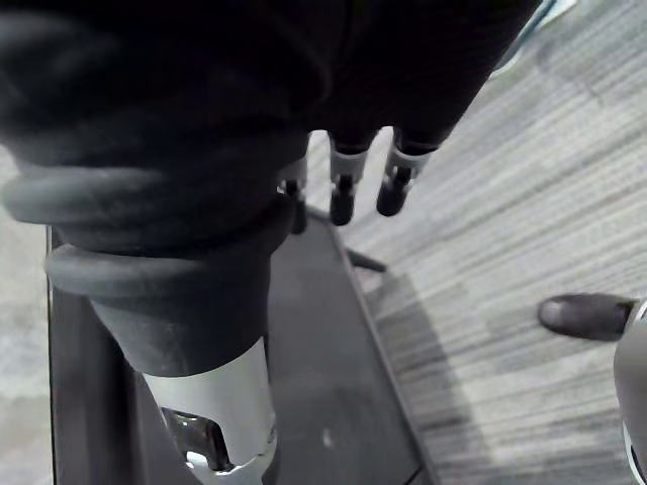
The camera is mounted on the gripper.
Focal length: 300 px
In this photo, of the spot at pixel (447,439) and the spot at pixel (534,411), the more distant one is the spot at pixel (447,439).
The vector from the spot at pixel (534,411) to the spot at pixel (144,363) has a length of 25.9 inches.
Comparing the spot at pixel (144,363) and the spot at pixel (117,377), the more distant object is the spot at pixel (117,377).
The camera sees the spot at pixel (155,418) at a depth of 8.8 inches.
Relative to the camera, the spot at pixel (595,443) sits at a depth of 18.4 inches.
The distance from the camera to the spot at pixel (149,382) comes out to 2.8 inches.
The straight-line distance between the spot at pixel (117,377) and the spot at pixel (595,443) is 25.9 inches.
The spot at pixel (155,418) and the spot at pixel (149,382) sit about 7.6 inches from each other.
